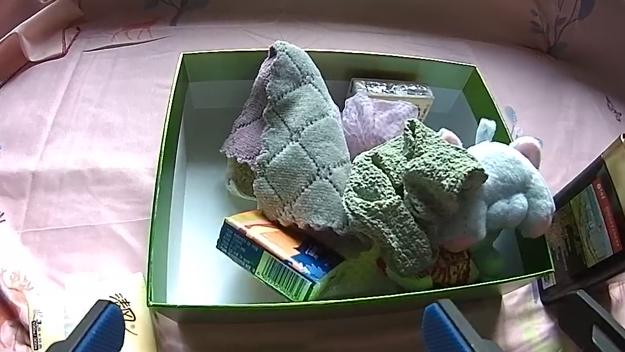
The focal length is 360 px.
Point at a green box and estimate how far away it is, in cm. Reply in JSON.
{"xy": [194, 284], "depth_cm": 25.7}
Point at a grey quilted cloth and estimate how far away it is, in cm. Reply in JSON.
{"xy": [304, 163], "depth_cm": 22.4}
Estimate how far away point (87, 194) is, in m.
0.284
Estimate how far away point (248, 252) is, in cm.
22.1
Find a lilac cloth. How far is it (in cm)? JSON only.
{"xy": [371, 123], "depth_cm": 24.5}
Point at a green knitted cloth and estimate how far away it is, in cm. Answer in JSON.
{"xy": [414, 181], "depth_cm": 19.4}
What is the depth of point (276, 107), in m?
0.245
